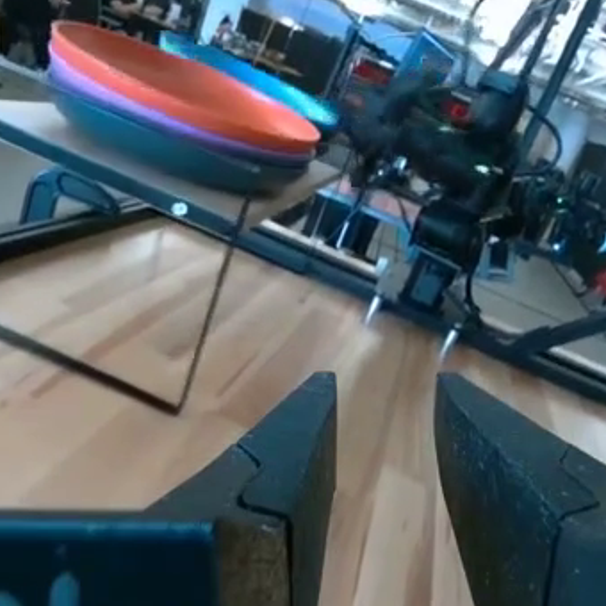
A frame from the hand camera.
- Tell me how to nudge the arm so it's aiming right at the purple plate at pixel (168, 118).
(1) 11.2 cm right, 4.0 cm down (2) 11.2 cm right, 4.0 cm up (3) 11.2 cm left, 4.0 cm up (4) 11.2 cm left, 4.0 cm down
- (3) 11.2 cm left, 4.0 cm up
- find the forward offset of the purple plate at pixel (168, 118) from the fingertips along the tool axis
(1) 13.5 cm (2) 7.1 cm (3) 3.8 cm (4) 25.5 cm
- (4) 25.5 cm
